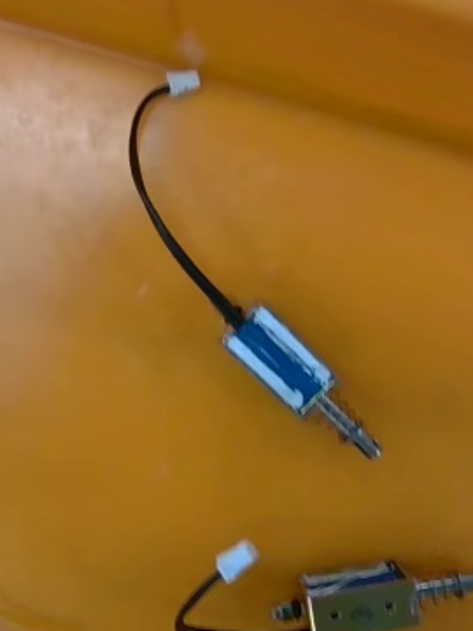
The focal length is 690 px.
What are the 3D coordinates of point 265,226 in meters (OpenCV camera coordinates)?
(0.007, -0.024, 0.192)

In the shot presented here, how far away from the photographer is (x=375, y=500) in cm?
20.0

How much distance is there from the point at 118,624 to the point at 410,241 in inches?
5.44

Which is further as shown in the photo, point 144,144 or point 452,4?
point 144,144

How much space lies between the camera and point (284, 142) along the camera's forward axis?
7.51 inches

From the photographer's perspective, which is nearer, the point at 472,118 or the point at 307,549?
the point at 472,118

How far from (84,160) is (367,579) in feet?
0.454

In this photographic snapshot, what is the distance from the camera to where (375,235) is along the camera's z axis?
0.195 meters

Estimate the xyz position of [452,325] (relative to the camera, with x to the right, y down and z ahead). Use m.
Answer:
(0.060, 0.003, 0.199)

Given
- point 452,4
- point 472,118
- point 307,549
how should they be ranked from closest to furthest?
1. point 452,4
2. point 472,118
3. point 307,549

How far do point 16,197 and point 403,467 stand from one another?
13.2 centimetres

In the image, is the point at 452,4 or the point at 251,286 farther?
the point at 251,286

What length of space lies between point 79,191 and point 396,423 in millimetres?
109

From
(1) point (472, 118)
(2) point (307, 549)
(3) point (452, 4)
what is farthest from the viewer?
(2) point (307, 549)

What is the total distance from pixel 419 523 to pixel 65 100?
154 millimetres

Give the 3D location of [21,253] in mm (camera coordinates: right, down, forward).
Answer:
(-59, -17, 185)

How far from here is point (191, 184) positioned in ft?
0.620

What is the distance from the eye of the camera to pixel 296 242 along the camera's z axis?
193mm

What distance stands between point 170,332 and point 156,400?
0.065ft

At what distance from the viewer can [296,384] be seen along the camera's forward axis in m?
0.183

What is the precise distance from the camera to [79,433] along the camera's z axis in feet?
0.624

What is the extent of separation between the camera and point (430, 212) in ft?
0.643

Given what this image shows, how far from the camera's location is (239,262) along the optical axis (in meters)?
0.191
